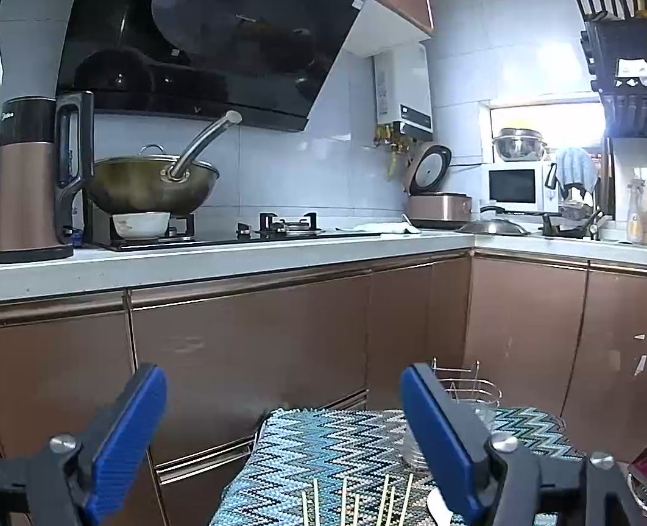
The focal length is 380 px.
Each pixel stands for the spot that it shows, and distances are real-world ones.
Q: distance between the point at (557, 405) and the point at (574, 433)? Spell it out.
A: Fourteen centimetres
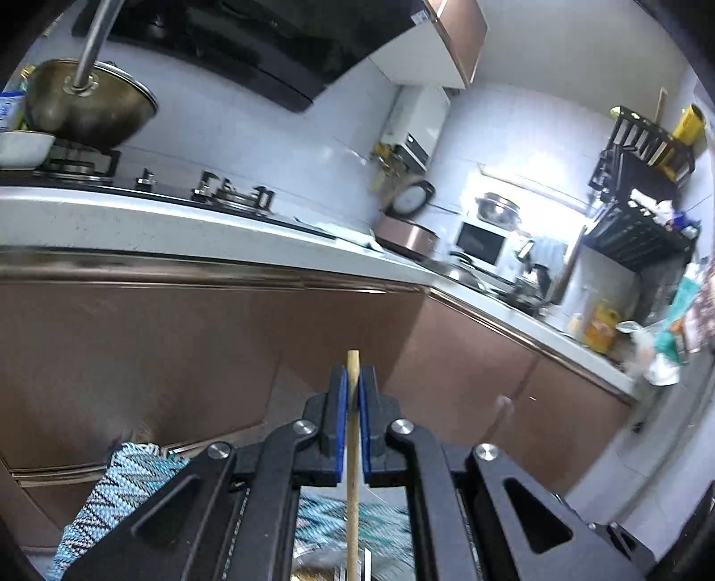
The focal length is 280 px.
Q: distance between the point at (429, 364) and the point at (252, 109)? Spell it out.
A: One hundred nine centimetres
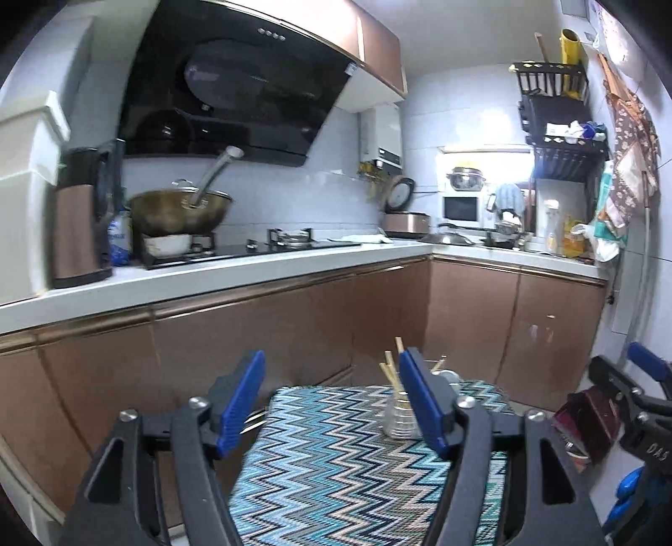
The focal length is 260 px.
Q: distance between the point at (491, 307) and the point at (474, 316)? Spell it out.
A: Ten centimetres
